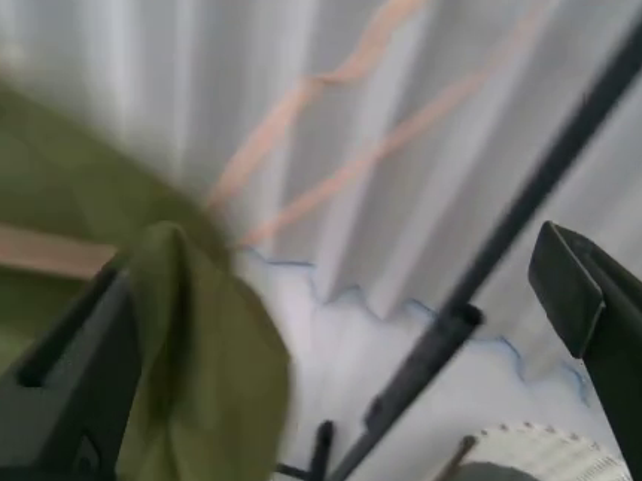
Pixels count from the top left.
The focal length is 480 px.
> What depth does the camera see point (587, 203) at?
About 0.979 metres.
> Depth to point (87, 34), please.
About 1.123 metres.
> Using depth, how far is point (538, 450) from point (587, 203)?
About 0.502 metres.
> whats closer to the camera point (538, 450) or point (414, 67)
Point (538, 450).
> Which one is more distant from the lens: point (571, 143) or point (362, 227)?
Point (362, 227).
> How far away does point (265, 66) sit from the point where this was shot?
About 1.034 metres.
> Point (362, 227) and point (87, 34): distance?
About 0.784 metres.
